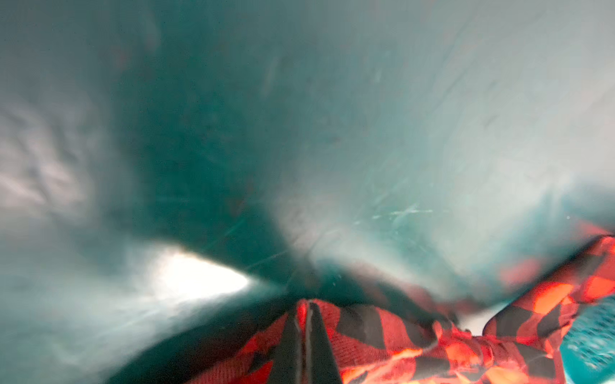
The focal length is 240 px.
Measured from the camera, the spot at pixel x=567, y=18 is 7.5 cm away.
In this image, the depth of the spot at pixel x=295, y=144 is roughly 6.1 cm.
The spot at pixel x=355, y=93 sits 6.0 cm from the camera.
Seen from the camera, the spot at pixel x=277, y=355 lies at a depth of 7.3 cm.
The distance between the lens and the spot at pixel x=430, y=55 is 6.2 cm.
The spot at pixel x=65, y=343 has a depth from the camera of 6.7 cm.
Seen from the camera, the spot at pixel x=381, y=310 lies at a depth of 14.1 cm.
